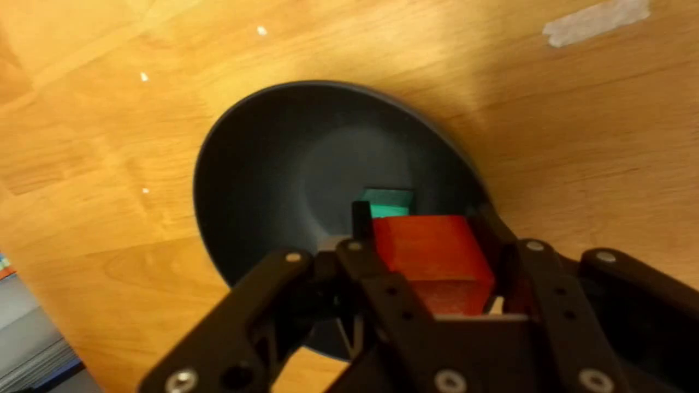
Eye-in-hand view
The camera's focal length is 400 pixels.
Question: Give the 3D distance separating the spot at pixel (112, 221) and the small orange-red cube at (436, 254). Answer in cm. Round it. Reply in plain English.
Answer: Just about 34 cm.

Question: Give the 3D distance separating the spot at pixel (88, 278) and the spot at pixel (483, 222). Answer in cm. Round it. Reply in plain English.
Answer: Just about 44 cm.

Question: Give the 3D distance separating the spot at pixel (259, 73) and the spot at pixel (371, 179). Answer in cm. Round it. Reply in plain English.
Answer: Just about 10 cm.

Question: Give the 3D distance separating the spot at pixel (573, 316) and the spot at pixel (633, 183). Answer in cm. Round it. Reply in plain English.
Answer: Just about 16 cm.

Question: Between the spot at pixel (112, 221) and the spot at pixel (483, 222), which is further from where the shot was taken? Reply in plain English.
Answer: I'd go with the spot at pixel (112, 221).

Question: Which sits further from the lens, the small orange-red cube at (436, 254) or the spot at pixel (371, 179)? Reply in plain English.
Answer: I'd go with the spot at pixel (371, 179).

Question: Please report the distance between the lens and the spot at pixel (633, 183). Answer in cm. Round it. Reply in plain English.
Answer: It's about 21 cm away.

Question: What is the depth value of the spot at pixel (88, 278) (cm)? Round it. Reply in plain English.
Answer: 43 cm.

